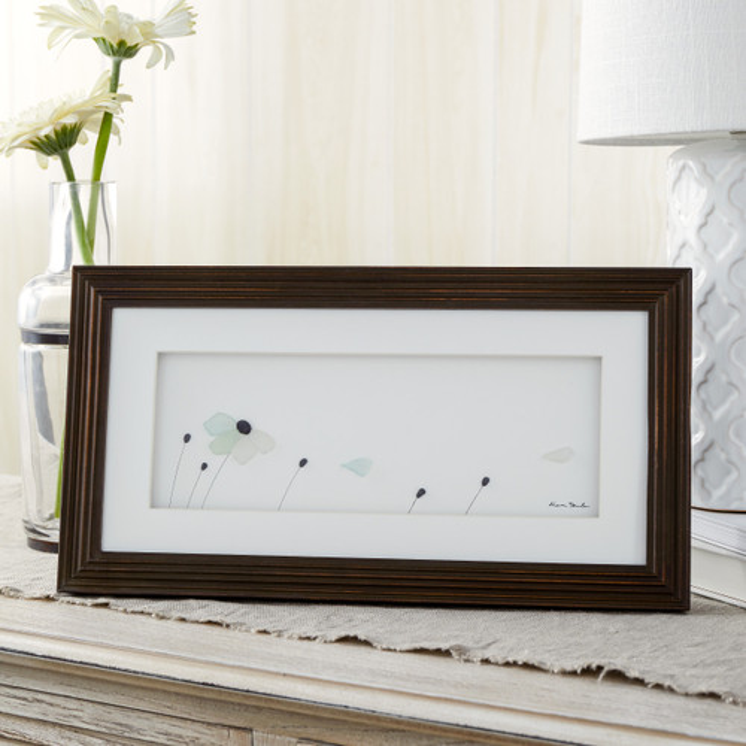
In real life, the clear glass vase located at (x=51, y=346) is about twenty-seven centimetres long.
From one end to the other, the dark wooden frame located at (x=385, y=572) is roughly forty-one centimetres.
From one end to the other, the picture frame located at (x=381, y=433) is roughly forty-one centimetres.
